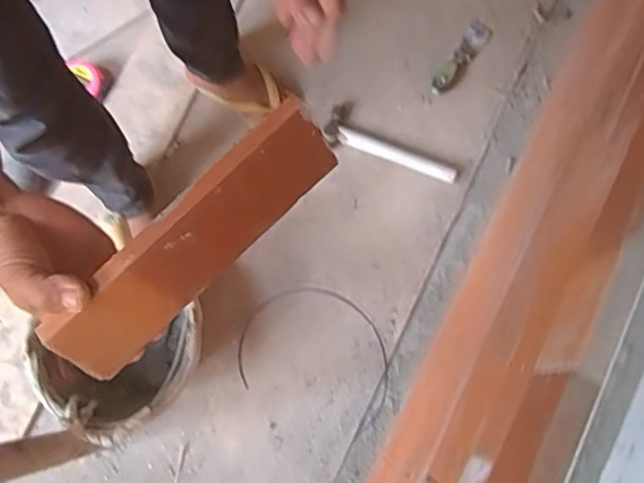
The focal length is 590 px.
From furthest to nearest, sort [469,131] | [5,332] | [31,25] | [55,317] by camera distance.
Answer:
[469,131], [5,332], [31,25], [55,317]

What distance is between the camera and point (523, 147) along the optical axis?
108.8 cm

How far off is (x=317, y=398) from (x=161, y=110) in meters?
0.60

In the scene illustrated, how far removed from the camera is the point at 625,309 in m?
0.31

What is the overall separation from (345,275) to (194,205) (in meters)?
0.64

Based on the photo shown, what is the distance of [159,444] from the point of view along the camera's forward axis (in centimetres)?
94.0

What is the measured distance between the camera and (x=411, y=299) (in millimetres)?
1011

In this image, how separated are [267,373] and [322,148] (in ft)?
2.02

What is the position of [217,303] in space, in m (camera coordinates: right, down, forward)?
(-0.178, 0.106, 1.002)

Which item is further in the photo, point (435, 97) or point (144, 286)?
point (435, 97)

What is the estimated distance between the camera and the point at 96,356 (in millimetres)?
402

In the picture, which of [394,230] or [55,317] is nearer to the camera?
[55,317]

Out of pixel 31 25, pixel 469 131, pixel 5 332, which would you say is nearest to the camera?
pixel 31 25

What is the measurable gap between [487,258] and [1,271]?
79.7cm

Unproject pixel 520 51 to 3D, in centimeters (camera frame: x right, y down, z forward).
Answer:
(38.0, -36.5, 112.7)

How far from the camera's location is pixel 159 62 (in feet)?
3.71

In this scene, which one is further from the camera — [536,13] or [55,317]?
[536,13]

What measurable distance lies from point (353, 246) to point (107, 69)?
0.59 metres

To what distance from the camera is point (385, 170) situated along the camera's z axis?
3.505 ft

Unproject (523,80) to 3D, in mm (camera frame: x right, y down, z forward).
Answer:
(384, -307, 1116)

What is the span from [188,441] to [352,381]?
0.28 metres

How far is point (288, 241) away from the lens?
1022 millimetres

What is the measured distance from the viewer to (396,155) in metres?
1.06
